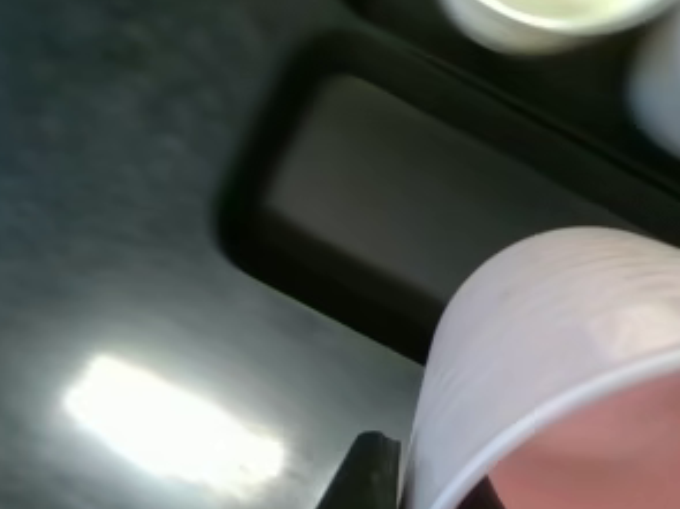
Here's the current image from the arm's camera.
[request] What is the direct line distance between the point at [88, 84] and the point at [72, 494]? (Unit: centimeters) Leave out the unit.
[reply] 15.4
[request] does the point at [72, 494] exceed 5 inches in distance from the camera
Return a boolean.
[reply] true
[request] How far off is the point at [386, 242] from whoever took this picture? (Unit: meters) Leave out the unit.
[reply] 0.275
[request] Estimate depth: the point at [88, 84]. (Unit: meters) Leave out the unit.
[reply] 0.281
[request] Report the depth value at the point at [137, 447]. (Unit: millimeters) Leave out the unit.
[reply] 284
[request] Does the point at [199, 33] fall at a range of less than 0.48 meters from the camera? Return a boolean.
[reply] true
